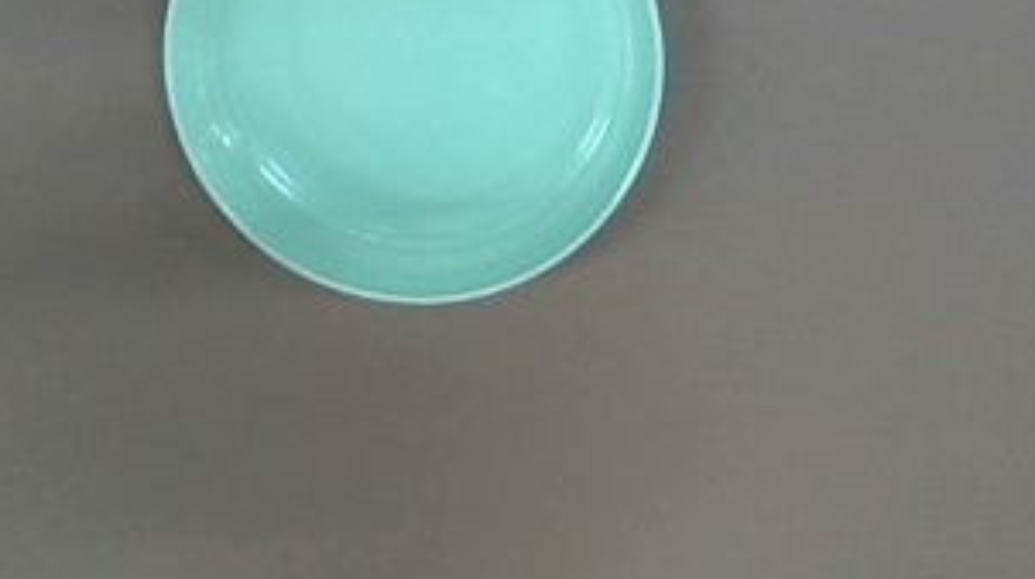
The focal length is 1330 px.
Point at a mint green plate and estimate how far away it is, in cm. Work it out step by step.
Position in the image: (416, 42)
Edges: (166, 58), (663, 58)
Span in pixels = 663 - 166 = 497 px
Real span ≈ 19.8 cm
Depth = focal length × real span / span in pixels = 1330 × 19.8 / 497 = 53.0 cm
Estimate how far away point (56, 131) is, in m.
0.56
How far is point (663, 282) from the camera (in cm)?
57.6
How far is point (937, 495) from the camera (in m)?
0.60
